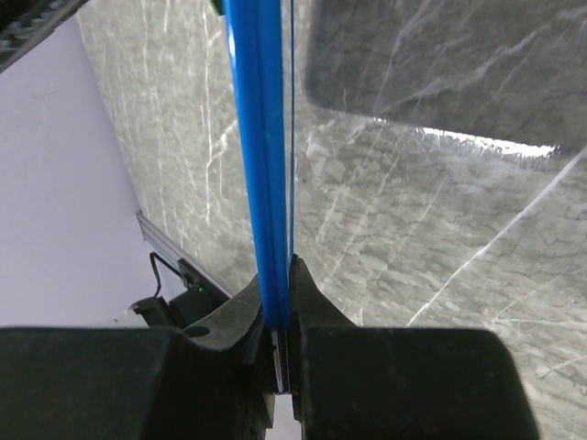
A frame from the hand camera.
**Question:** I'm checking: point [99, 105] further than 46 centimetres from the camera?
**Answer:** Yes

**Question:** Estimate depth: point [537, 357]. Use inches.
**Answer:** 8.5 inches

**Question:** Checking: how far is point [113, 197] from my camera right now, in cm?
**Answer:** 74.5 centimetres

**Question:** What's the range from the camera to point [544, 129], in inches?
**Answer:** 6.5 inches

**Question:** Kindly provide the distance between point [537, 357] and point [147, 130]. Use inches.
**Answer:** 21.3 inches

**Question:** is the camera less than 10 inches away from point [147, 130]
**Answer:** No

